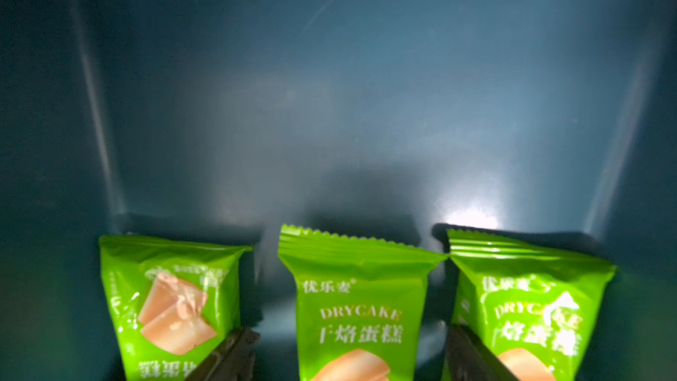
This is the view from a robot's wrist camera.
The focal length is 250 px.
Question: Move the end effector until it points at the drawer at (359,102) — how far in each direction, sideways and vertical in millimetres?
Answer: You'd go 7 mm right and 74 mm up.

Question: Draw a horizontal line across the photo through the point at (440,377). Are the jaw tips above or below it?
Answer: In the photo, the jaw tips are above the point at (440,377).

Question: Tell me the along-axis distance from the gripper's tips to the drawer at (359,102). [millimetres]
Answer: That'd be 29 mm.

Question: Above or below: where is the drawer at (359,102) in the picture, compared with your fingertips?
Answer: The drawer at (359,102) appears above the fingertips in the picture.

